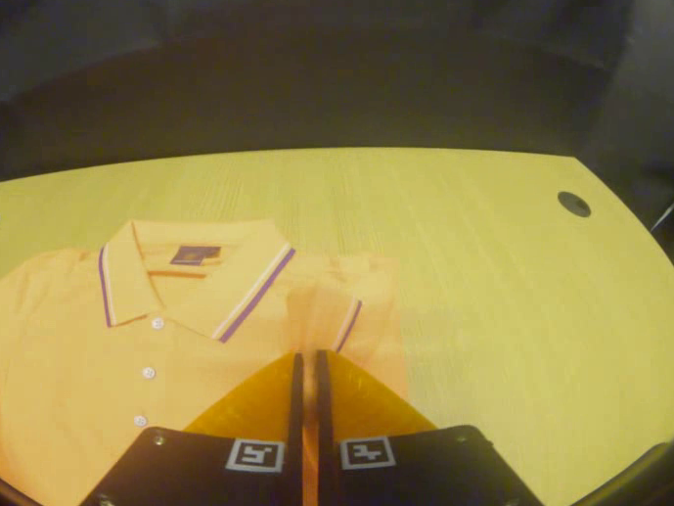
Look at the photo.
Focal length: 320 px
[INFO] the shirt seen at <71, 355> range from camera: 14.4cm
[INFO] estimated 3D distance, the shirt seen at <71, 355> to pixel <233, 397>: 15.1cm
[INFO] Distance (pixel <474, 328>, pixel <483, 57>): 32.9cm
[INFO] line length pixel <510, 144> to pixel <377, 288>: 35.3cm
